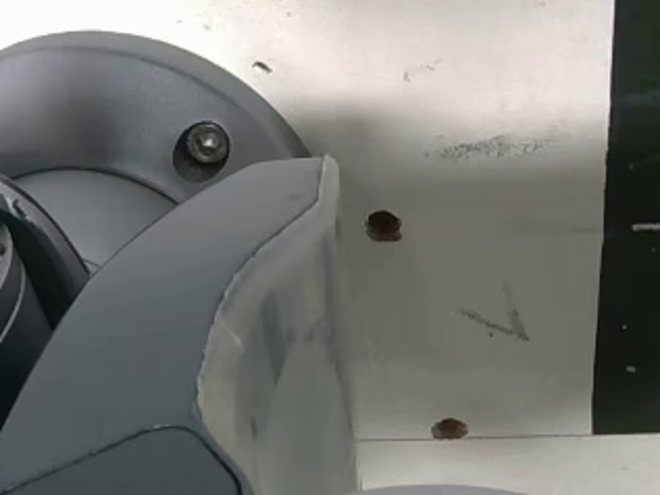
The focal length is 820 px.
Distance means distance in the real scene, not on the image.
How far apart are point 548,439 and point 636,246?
6.8 centimetres

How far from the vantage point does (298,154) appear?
0.600ft

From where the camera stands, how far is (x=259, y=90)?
18.3 cm

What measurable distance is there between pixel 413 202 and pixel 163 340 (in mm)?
118

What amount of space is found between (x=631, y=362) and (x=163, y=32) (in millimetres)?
146

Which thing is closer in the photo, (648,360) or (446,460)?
(648,360)

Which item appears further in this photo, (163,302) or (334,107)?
(334,107)

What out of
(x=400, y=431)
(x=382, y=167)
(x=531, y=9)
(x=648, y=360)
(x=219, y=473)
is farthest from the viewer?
(x=400, y=431)

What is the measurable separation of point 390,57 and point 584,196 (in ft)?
0.187

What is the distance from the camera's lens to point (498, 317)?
0.695 ft

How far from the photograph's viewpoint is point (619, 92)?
0.176 m

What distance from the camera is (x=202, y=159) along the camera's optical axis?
17.8 cm

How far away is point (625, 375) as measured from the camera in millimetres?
219

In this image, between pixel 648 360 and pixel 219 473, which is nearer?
pixel 219 473

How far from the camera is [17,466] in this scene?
74mm

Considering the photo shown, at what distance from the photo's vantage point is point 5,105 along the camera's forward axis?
175mm

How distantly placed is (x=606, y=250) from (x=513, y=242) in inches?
0.90

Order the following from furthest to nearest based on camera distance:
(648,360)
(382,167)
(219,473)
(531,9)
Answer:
(648,360), (382,167), (531,9), (219,473)

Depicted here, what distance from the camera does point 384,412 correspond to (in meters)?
0.234

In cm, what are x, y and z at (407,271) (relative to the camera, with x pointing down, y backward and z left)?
(0.6, -20.6, -2.0)

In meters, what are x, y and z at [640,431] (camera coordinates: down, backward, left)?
(0.052, -0.230, -0.088)

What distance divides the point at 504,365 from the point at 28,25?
146mm

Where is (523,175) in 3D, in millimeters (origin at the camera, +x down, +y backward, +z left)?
(-17, -189, -45)
